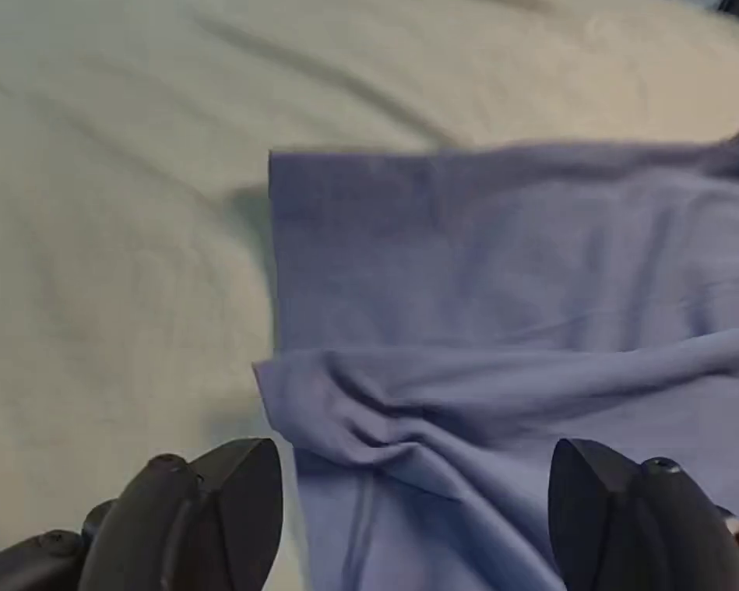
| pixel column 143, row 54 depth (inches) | 14.4 |
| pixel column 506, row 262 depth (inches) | 9.9 |
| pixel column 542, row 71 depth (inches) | 15.4 |
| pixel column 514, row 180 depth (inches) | 11.4 |
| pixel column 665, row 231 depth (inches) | 11.0 |
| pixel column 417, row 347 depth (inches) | 8.2 |
